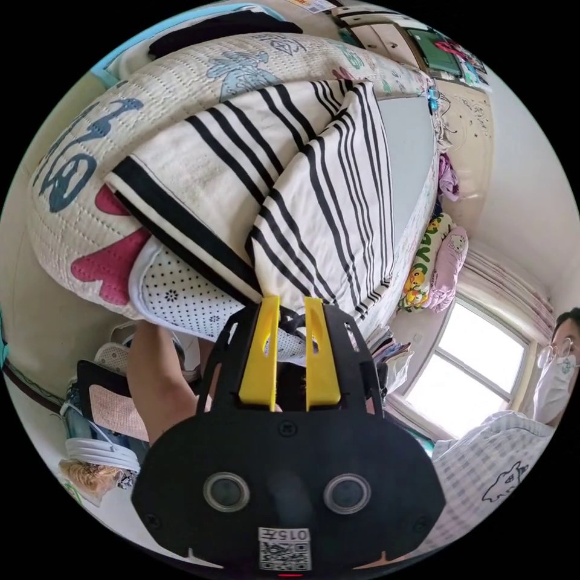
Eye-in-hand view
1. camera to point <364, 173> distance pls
Point <364, 173> sits about 18.9 centimeters away.
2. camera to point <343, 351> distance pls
Point <343, 351> sits about 8.0 centimeters away.
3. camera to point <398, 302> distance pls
Point <398, 302> sits about 145.1 centimeters away.
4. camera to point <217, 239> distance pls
Point <217, 239> sits about 10.7 centimeters away.
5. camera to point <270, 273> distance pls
Point <270, 273> sits about 14.8 centimeters away.
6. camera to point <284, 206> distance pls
Point <284, 206> sits about 12.8 centimeters away.
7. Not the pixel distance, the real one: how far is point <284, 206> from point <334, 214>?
About 8.3 centimeters.
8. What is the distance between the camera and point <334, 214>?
Close to 18.4 centimeters.
